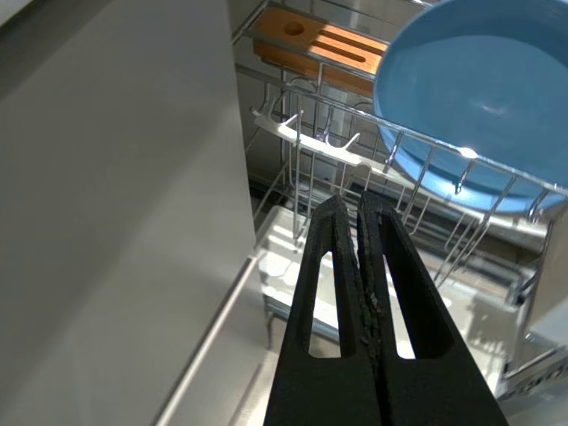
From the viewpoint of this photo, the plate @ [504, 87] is 398mm away.
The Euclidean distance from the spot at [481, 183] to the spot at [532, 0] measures 165mm.
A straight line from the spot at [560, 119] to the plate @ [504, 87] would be 52mm long.
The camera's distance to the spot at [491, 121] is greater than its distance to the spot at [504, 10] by 73mm.
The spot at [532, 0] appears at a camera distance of 332mm.
